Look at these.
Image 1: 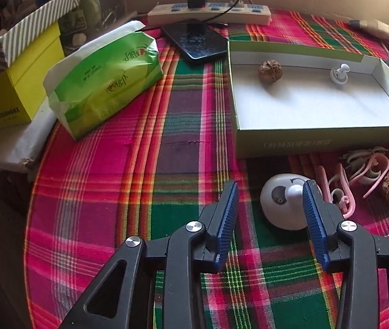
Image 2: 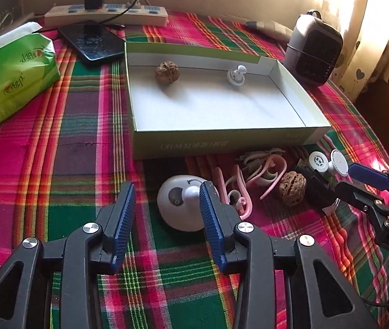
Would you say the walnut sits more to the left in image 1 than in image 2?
No.
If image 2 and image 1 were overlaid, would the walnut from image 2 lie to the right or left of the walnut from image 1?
Left.
